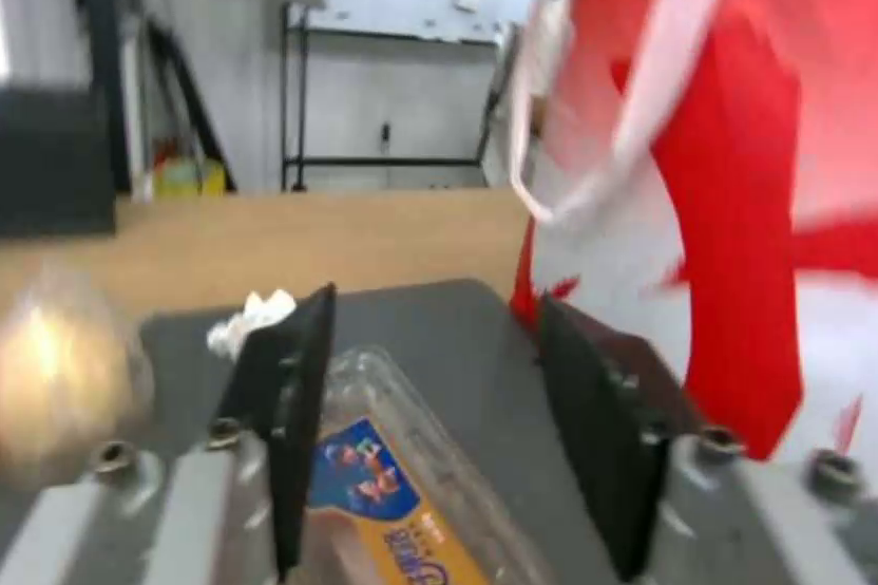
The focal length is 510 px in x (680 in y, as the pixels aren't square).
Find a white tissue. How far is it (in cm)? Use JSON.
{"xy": [227, 338], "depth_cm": 37.4}
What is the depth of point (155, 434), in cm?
30.8
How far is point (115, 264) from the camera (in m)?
0.486
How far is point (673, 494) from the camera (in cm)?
8.0
